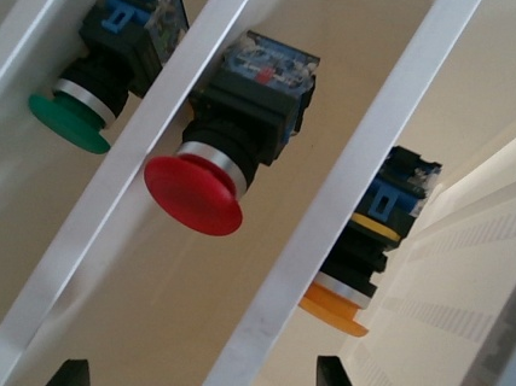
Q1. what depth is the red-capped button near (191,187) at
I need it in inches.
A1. 6.1

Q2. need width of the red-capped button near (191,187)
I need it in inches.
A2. 1.5

